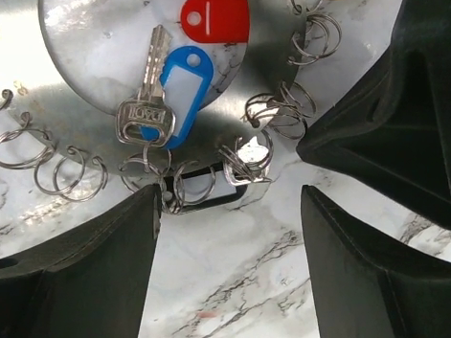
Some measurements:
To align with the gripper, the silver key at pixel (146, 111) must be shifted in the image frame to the right.
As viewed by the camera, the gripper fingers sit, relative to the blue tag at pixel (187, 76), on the right.
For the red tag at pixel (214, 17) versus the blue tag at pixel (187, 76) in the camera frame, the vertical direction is up.
